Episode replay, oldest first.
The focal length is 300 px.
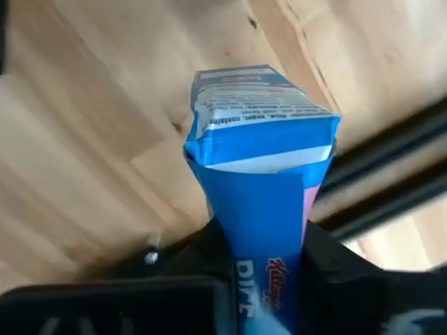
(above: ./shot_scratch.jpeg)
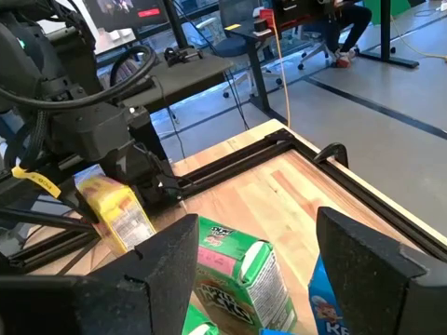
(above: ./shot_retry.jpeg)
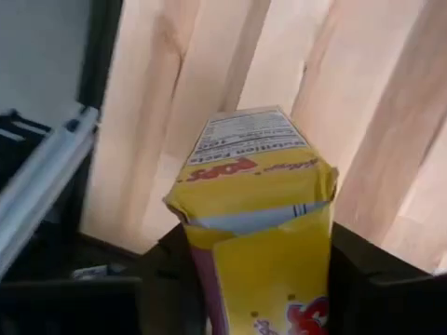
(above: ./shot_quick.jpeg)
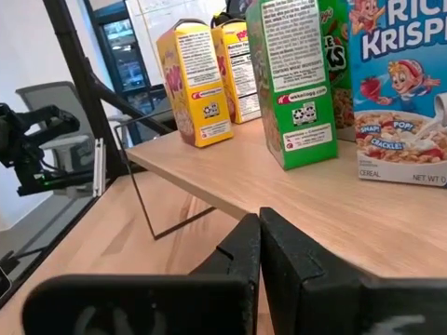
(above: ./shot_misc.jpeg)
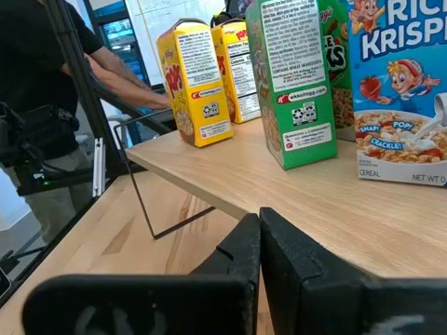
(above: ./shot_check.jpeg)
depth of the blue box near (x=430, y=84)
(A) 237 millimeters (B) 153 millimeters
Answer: (B) 153 millimeters
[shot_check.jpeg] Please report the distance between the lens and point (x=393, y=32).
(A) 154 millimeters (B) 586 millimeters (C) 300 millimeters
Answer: (A) 154 millimeters
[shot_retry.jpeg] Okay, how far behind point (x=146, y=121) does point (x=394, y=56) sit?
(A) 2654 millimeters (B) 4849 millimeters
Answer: (A) 2654 millimeters
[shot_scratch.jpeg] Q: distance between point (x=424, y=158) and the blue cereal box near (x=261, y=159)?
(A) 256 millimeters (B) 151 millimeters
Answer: (A) 256 millimeters
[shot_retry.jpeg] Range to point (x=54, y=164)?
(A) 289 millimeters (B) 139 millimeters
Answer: (A) 289 millimeters
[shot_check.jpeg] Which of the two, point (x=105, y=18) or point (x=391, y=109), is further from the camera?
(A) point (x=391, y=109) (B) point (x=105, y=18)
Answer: (B) point (x=105, y=18)
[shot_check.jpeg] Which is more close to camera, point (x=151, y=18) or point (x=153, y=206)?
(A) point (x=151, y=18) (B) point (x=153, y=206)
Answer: (B) point (x=153, y=206)
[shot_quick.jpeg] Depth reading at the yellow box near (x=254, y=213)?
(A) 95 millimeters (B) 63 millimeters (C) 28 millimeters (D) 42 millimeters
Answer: (B) 63 millimeters
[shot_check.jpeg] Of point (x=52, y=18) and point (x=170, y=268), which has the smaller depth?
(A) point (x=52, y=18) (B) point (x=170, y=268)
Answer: (B) point (x=170, y=268)
